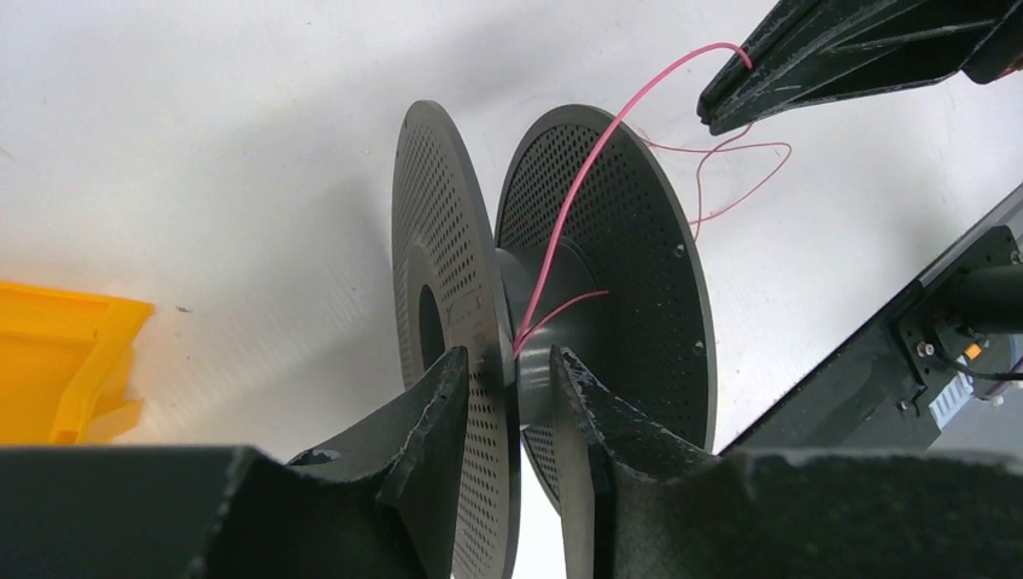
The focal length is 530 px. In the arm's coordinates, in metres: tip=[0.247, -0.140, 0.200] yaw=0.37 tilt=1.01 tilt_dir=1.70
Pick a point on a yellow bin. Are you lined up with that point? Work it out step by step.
Yellow bin: at (69, 331)
Going straight down, the gripper lands at: (411, 350)
Offset right in the picture ≈ -0.155 m
Offset up in the picture ≈ 0.010 m
Picture right, in the arm's axes = (cos(yaw), sin(yaw)) = (cos(0.37), sin(0.37)) = (0.932, 0.362)
Picture up, in the arm's axes = (-sin(yaw), cos(yaw)) = (-0.362, 0.932)
Move = offset right × picture right + offset up × picture up = -0.155 × (0.932, 0.362) + 0.010 × (-0.362, 0.932) = (-0.148, -0.047) m
Goal = tip + move = (0.247, -0.140) + (-0.148, -0.047) = (0.099, -0.187) m
Length of the move = √((-0.148)² + (-0.047)²) = 0.155 m
Lined up (within 0.02 m)? 0.155 ≥ 0.02, so no
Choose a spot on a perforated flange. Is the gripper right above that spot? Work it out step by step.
Perforated flange: at (449, 292)
Going straight down, the gripper lands at: (411, 350)
Offset right in the picture ≈ -0.014 m (measured in the arm's xy plane; from this camera angle, the point appears right of the landing spot)
Offset up in the picture ≈ 0.020 m
Picture right, in the arm's axes = (cos(yaw), sin(yaw)) = (cos(0.37), sin(0.37)) = (0.932, 0.362)
Picture up, in the arm's axes = (-sin(yaw), cos(yaw)) = (-0.362, 0.932)
Move = offset right × picture right + offset up × picture up = -0.014 × (0.932, 0.362) + 0.020 × (-0.362, 0.932) = (-0.020, 0.014) m
Goal = tip + move = (0.247, -0.140) + (-0.020, 0.014) = (0.227, -0.126) m
Length of the move = √((-0.020)² + 0.014²) = 0.024 m
Lined up (within 0.02 m)? 0.024 ≥ 0.02, so no
